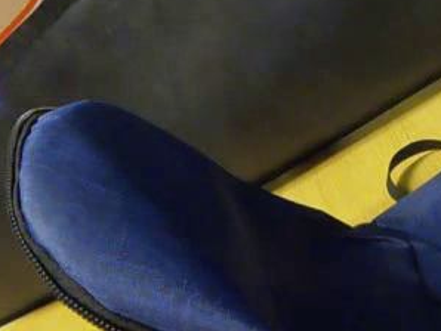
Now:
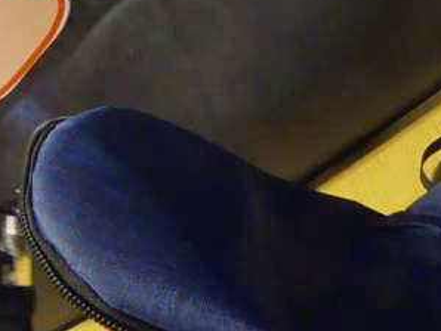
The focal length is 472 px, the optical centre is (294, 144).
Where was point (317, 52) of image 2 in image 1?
[294, 48]
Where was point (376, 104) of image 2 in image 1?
[347, 105]
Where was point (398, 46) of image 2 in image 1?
[375, 48]
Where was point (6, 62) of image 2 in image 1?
out of view
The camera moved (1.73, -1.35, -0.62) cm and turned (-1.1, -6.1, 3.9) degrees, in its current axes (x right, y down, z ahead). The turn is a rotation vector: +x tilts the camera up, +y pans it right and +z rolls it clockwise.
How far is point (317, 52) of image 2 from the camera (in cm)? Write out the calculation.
Match in image 1: (294, 48)
Lens distortion: too large to triangulate
Estimated depth ~ 42.6 cm
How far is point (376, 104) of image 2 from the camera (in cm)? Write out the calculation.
Match in image 1: (347, 105)
Lens distortion: too large to triangulate
Estimated depth ~ 48.2 cm
